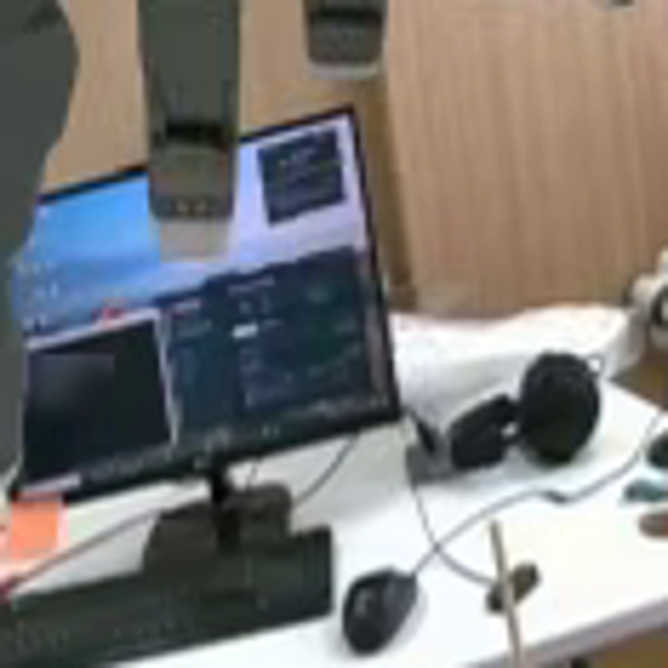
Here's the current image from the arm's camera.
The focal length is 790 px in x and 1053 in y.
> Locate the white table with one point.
(x=488, y=625)
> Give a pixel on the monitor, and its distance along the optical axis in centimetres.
(x=202, y=311), 104.2 cm
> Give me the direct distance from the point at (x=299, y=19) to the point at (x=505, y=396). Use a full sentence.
The point at (x=299, y=19) and the point at (x=505, y=396) sit about 182.4 cm from each other.
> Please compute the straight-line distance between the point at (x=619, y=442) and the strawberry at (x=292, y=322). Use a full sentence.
I can't see the strawberry here.
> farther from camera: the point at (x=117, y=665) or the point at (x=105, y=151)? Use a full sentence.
In this photo, of the point at (x=117, y=665) and the point at (x=105, y=151), the more distant one is the point at (x=105, y=151).
